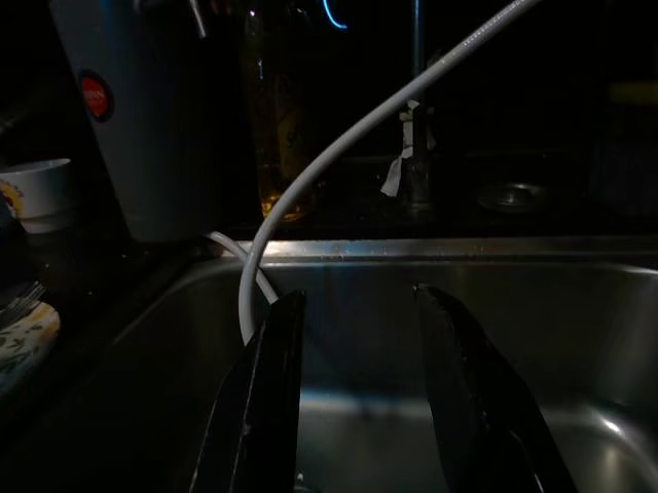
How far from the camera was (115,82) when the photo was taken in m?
0.377

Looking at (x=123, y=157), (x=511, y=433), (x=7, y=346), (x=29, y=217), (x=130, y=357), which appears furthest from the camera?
(x=29, y=217)

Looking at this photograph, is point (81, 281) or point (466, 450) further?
point (81, 281)

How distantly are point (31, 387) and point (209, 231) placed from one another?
23.0cm

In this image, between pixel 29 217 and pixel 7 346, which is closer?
pixel 7 346

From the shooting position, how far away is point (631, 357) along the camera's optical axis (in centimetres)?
36.9

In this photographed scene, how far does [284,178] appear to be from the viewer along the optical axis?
447 millimetres

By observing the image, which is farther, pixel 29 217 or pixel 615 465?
pixel 29 217

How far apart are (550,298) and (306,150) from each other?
11.16 inches

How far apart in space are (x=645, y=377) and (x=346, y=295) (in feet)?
0.902

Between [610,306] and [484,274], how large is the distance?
110 mm

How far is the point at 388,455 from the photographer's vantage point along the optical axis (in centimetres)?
41.1

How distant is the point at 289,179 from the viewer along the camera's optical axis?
1.475ft

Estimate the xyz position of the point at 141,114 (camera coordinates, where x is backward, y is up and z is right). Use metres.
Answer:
(-0.389, 0.118, -0.176)

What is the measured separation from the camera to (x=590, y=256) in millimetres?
370

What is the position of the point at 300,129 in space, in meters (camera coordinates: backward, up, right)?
(-0.442, 0.117, -0.030)

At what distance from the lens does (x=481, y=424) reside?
0.065 metres

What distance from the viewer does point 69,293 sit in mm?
358

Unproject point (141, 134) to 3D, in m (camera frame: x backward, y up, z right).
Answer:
(-0.396, 0.101, -0.179)

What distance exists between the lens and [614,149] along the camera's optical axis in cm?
40.0

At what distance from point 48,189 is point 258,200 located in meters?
0.263

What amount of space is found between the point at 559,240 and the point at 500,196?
0.080 meters

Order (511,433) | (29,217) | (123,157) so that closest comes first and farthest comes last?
(511,433) → (123,157) → (29,217)
